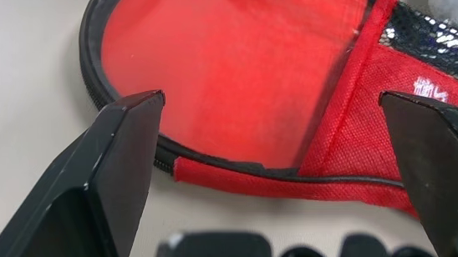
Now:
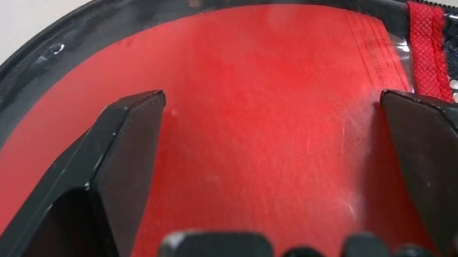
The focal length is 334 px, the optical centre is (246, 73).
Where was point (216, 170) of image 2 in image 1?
[231, 42]
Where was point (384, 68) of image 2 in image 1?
[340, 28]
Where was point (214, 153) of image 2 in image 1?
[233, 35]
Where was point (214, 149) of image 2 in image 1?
[234, 34]
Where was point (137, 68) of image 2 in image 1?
out of view
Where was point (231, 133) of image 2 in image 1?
[245, 30]
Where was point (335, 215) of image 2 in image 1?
[282, 79]
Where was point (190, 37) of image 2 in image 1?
out of view
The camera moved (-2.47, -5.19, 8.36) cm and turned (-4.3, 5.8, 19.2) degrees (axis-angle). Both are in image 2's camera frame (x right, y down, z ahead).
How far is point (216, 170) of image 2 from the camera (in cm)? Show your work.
Match in image 1: (231, 42)
Lens distortion: small
Corrected for the turn = (231, 42) rotated by (4.3, -5.8, -19.2) degrees = (183, 29)
Parallax in y = 29 - 170 = -141 px
Pixels from centre = 29 - 73 = -44 px
Depth = (focal length * move down - pixels from centre * move ahead) / parallax = (334 * (-5.19) - (-44) * 8.36) / (-141) = (-1733.46 - (-367.84)) / (-141) = -1365.62 / (-141) = 9.7 cm
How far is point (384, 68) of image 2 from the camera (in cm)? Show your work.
Match in image 1: (340, 28)
Lens distortion: small
Corrected for the turn = (340, 28) rotated by (4.3, -5.8, -19.2) degrees = (282, -19)
Parallax in x = 282 - 384 = -102 px
Pixels from centre = 282 - 246 = 36 px
Depth = (focal length * move right - pixels from centre * move ahead) / parallax = (334 * (-2.47) - 36 * 8.36) / (-102) = (-824.98 - 300.96) / (-102) = -1125.94 / (-102) = 11.0 cm
